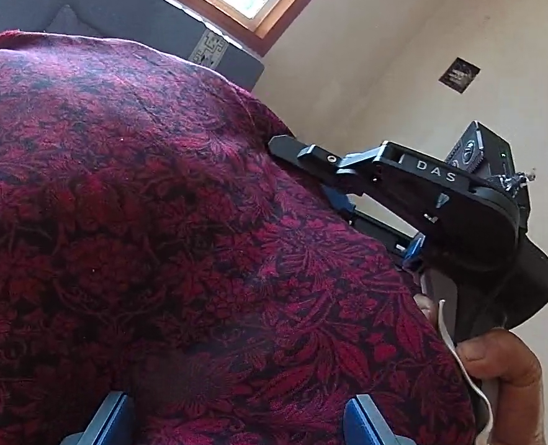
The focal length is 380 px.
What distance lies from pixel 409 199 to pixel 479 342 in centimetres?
7.6

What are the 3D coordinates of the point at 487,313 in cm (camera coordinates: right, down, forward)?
(10.9, 4.0, 16.9)

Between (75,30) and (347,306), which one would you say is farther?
(75,30)

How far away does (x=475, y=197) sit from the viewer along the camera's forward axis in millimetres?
150

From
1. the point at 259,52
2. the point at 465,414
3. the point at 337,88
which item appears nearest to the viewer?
the point at 465,414

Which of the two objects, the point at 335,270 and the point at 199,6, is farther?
the point at 199,6

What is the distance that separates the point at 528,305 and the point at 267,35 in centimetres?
175.9

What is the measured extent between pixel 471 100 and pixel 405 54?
53.9 centimetres

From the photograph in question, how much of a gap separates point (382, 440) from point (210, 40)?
4.897 feet

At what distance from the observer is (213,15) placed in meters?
1.46

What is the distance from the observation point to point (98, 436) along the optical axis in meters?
0.08

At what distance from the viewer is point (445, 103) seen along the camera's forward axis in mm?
1820

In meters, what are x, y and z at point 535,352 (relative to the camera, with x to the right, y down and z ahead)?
(1.058, 0.444, 1.206)

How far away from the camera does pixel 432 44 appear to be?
1.95 meters

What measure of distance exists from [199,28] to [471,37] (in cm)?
150.4

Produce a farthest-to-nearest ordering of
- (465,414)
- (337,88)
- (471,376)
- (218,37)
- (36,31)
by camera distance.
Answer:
(337,88) > (218,37) > (36,31) > (471,376) > (465,414)

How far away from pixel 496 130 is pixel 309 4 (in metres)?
1.05

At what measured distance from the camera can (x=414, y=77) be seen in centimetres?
197.9

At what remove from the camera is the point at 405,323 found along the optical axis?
13.1cm

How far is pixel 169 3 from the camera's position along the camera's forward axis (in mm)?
1184

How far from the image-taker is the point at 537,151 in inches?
56.84

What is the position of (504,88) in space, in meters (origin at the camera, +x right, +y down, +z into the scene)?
(1.159, -0.732, 1.610)

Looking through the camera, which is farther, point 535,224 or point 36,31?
point 535,224
